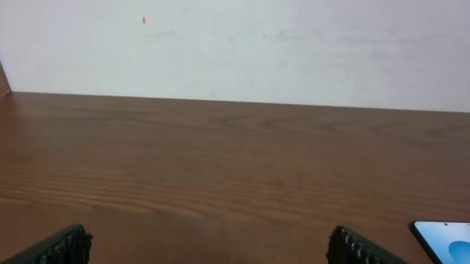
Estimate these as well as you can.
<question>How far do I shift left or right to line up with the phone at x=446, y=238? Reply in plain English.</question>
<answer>Lining my fingers up with the phone at x=446, y=238 takes a sideways move of 0.251 m to the right.</answer>
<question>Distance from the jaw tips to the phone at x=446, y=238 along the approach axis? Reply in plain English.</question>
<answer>The gripper's remaining advance to be level with the phone at x=446, y=238 is 0.143 m.</answer>
